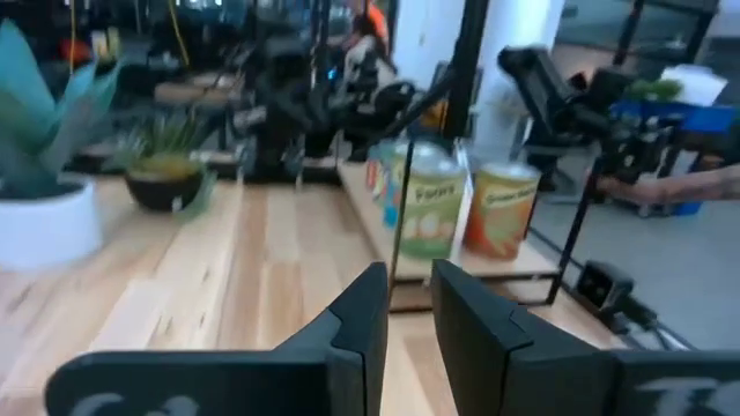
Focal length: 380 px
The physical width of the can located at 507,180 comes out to 62 mm.
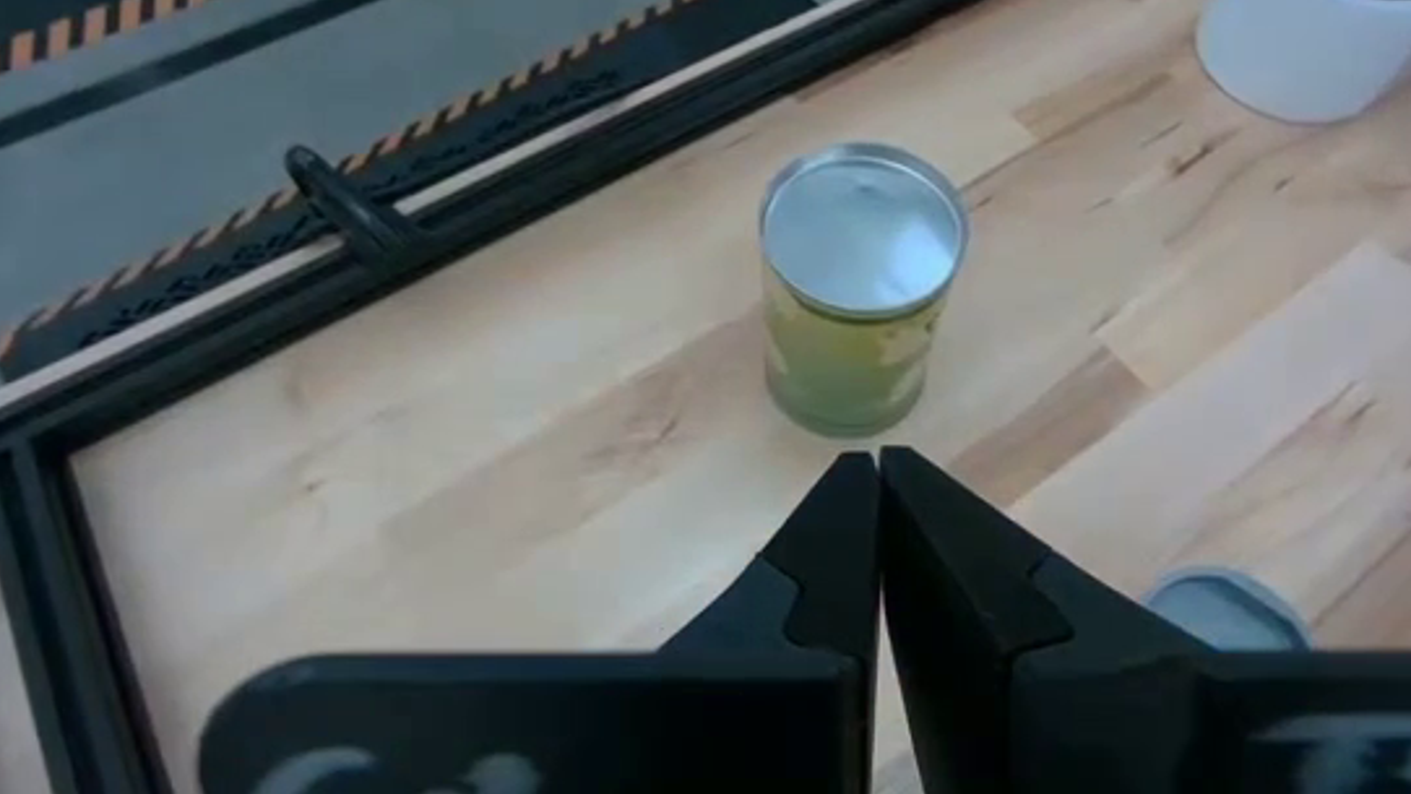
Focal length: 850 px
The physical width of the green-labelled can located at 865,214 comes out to 57 mm.
